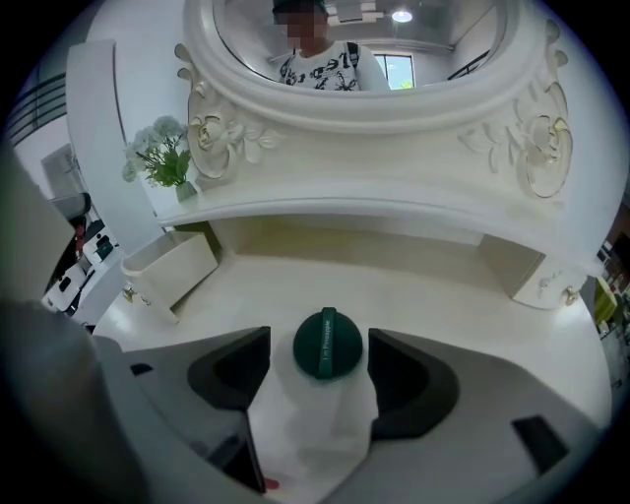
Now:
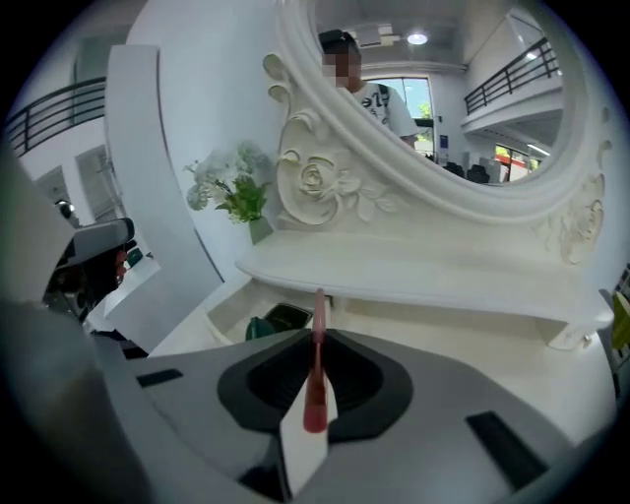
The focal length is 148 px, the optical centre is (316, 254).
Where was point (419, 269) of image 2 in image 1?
[278, 188]
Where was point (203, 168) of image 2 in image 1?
[130, 146]
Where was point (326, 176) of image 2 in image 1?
[213, 129]
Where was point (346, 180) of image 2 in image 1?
[232, 129]
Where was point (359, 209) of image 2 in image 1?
[246, 152]
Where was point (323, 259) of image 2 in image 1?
[208, 200]
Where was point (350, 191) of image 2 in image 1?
[236, 137]
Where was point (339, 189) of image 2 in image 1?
[228, 139]
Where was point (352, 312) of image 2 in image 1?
[246, 253]
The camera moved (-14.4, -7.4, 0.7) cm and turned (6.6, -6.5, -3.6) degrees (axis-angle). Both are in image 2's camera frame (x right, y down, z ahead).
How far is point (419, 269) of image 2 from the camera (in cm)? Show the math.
Match in image 1: (278, 188)
Lens distortion: too large to triangulate
Depth by eye ≈ 15.8 cm
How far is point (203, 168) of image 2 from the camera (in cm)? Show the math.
Match in image 1: (130, 146)
Lens distortion: too large to triangulate
Depth by eye ≈ 17.3 cm
